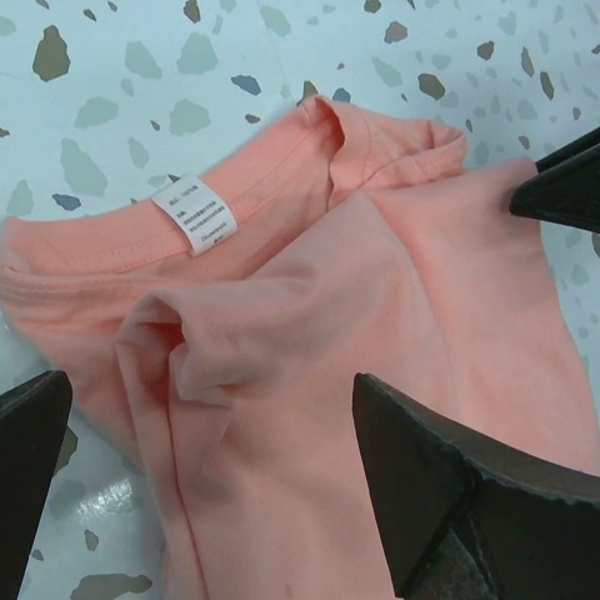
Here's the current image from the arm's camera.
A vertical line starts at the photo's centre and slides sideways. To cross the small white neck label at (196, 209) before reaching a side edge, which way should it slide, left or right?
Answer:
left
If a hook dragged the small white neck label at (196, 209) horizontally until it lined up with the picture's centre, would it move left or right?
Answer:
right
